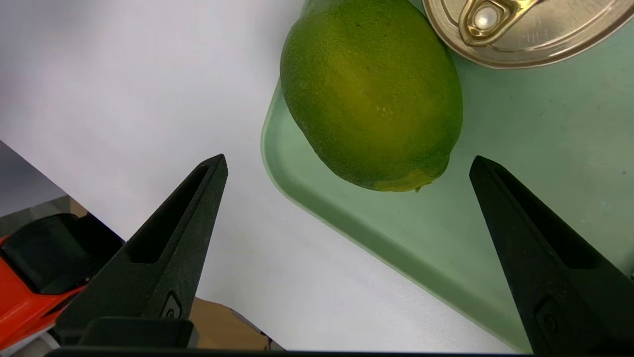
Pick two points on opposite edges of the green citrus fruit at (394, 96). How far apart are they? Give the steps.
True span ≈ 6.3 cm
Opposite edges: (284, 96), (461, 96)
Span in the image = 461 - 284 = 177 px
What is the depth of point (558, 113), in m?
0.13
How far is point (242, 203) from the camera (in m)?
0.23
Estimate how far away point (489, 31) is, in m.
0.11
